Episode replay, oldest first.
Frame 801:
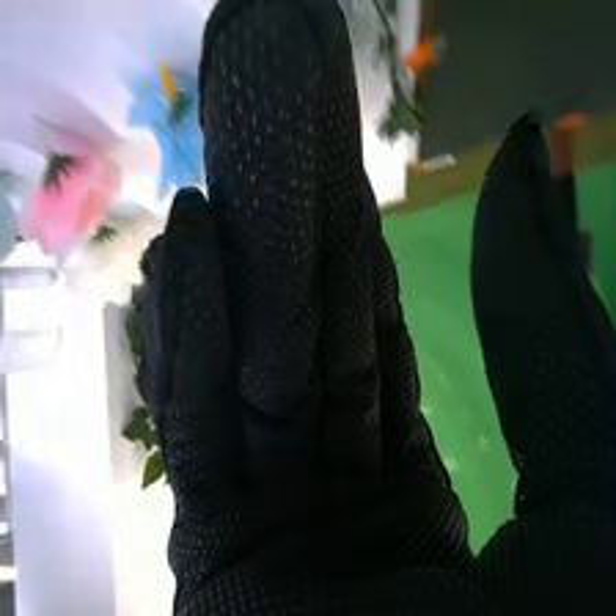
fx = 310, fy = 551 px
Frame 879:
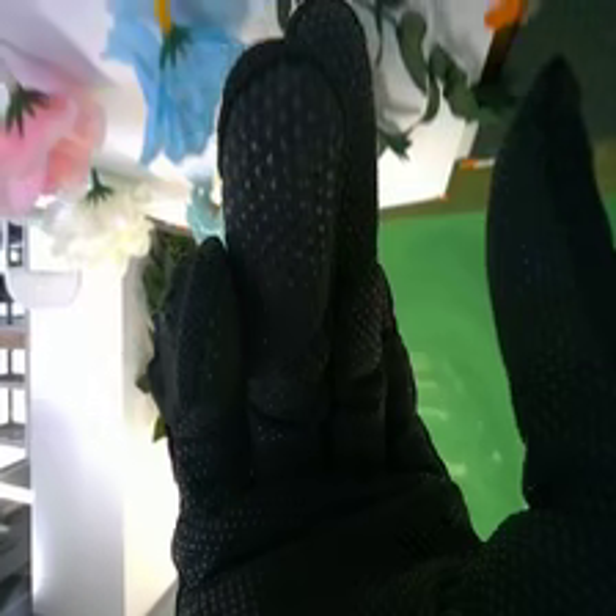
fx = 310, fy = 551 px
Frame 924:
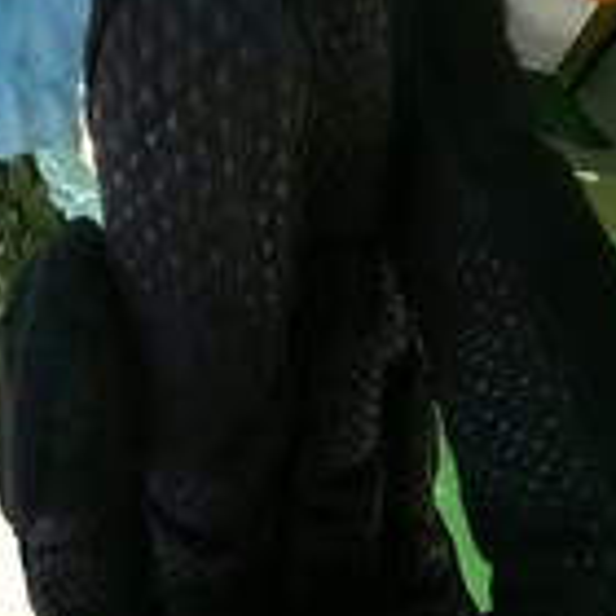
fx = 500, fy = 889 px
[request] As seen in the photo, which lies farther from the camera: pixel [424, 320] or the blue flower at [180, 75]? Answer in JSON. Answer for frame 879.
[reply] {"result": "pixel [424, 320]"}
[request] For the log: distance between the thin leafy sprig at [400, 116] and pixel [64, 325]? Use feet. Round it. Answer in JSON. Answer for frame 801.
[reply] {"result_ft": 11}
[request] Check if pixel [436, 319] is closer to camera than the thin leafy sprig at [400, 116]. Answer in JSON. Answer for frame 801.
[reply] {"result": false}
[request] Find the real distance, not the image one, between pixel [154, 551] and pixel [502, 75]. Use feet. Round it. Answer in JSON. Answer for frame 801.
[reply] {"result_ft": 11}
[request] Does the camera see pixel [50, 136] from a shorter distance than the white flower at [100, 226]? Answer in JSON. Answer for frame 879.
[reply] {"result": true}
